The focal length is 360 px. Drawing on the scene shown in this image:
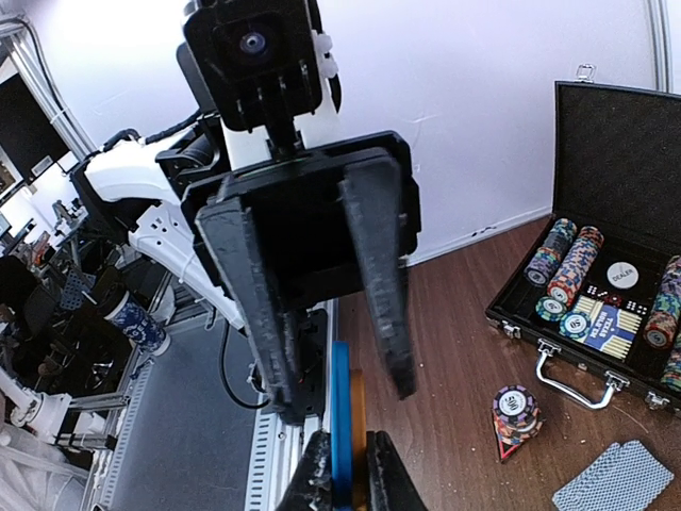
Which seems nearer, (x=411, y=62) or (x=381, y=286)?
(x=381, y=286)

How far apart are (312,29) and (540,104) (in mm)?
548

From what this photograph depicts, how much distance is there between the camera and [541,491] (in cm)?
27.9

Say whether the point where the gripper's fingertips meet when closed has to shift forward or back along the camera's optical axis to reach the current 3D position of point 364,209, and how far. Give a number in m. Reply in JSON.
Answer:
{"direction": "forward", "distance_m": 0.028}

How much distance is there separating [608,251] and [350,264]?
18.18 inches

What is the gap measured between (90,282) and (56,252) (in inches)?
20.77

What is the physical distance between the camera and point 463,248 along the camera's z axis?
1.933 ft

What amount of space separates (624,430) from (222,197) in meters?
0.432

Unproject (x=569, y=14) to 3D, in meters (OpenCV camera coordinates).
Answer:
(0.348, -0.368, 0.400)

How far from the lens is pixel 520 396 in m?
0.310

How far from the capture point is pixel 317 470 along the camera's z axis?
6.8 centimetres

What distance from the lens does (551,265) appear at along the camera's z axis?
435mm

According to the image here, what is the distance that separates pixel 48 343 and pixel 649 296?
133.59 inches

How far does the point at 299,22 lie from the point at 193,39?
32mm

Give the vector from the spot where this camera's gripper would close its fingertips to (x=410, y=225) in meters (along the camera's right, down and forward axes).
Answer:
(0.030, -0.068, 0.082)

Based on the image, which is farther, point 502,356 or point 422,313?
point 422,313

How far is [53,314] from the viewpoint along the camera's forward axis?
218.0 centimetres

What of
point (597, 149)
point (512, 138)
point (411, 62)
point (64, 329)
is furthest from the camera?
point (64, 329)

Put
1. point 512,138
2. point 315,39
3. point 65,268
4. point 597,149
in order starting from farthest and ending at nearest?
1. point 65,268
2. point 512,138
3. point 597,149
4. point 315,39

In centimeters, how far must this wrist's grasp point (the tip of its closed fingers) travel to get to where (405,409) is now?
37.2

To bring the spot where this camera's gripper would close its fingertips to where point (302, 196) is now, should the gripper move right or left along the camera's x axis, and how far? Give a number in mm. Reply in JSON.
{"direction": "left", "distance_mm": 18}

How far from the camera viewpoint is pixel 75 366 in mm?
2243

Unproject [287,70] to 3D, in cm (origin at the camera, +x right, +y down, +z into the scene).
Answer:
(-1.8, -5.8, 10.5)

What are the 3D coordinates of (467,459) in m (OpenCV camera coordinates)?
(0.137, 0.233, 0.344)

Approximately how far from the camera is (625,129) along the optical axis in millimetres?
360

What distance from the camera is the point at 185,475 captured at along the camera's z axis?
467 millimetres

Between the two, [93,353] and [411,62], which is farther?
[93,353]
